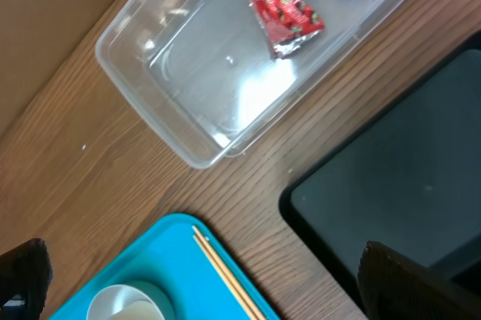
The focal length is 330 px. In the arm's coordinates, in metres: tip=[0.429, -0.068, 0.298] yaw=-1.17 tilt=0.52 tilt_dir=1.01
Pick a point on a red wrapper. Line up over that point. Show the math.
Red wrapper: pixel (290, 21)
Going straight down, the gripper lands at: (283, 166)
Gap right in the image ≈ 0.009 m
Gap up in the image ≈ 0.165 m
Image right, in the arm's axes = (cos(yaw), sin(yaw)) = (cos(-1.17), sin(-1.17)) = (0.390, -0.921)
Image up, in the arm's axes = (-sin(yaw), cos(yaw)) = (0.921, 0.390)
Move = gap right * image right + gap up * image up = 0.009 * (0.390, -0.921) + 0.165 * (0.921, 0.390) = (0.155, 0.056) m
Goal = tip + move = (0.429, -0.068) + (0.155, 0.056) = (0.584, -0.012) m
Distance to move = sqrt(0.155^2 + 0.056^2) = 0.165 m
Lined up before moving (within 0.02 m)? 0.165 >= 0.02, so no
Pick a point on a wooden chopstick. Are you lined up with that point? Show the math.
Wooden chopstick: pixel (238, 290)
Going straight down, the gripper lands at: (283, 166)
Gap right in the image ≈ -0.052 m
Gap up in the image ≈ -0.156 m
Image right, in the arm's axes = (cos(yaw), sin(yaw)) = (cos(-1.17), sin(-1.17)) = (0.390, -0.921)
Image up, in the arm's axes = (-sin(yaw), cos(yaw)) = (0.921, 0.390)
Move = gap right * image right + gap up * image up = -0.052 * (0.390, -0.921) + (-0.156) * (0.921, 0.390) = (-0.164, -0.013) m
Goal = tip + move = (0.429, -0.068) + (-0.164, -0.013) = (0.265, -0.081) m
Distance to move = sqrt((-0.164)^2 + (-0.013)^2) = 0.165 m
Lined up (within 0.02 m)? 0.165 >= 0.02, so no
